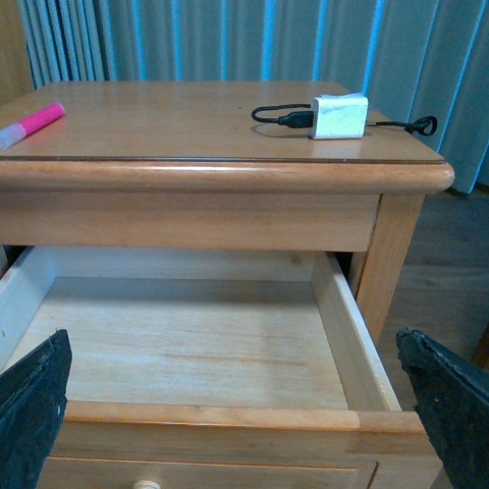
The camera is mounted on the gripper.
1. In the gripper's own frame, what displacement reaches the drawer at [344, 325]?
0.130 m right, 0.184 m down, 0.219 m forward
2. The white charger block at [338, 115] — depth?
around 0.374 m
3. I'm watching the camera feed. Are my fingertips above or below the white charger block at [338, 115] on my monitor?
below
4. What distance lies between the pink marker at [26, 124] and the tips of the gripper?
around 0.379 m
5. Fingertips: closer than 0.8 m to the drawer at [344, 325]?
yes
